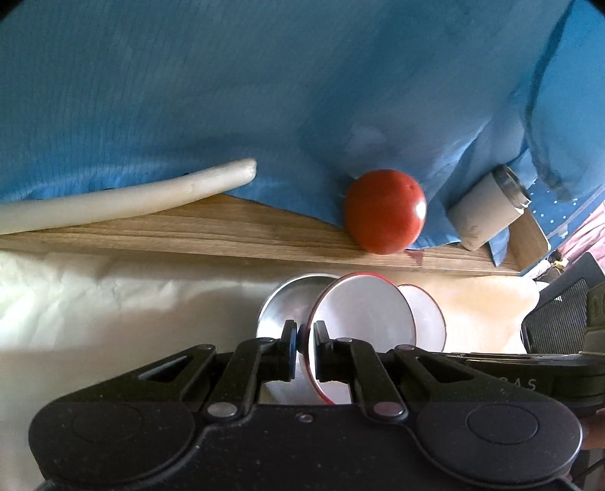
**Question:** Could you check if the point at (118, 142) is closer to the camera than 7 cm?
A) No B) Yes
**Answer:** A

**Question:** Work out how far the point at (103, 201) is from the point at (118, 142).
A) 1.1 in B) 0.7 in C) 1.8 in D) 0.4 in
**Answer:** C

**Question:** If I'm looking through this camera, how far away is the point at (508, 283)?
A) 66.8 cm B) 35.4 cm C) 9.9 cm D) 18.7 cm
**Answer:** B

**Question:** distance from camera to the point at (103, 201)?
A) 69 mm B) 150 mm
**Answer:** B

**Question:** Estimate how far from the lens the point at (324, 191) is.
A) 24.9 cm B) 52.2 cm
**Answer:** A

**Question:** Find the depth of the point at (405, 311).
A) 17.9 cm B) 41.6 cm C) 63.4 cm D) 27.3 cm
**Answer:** A

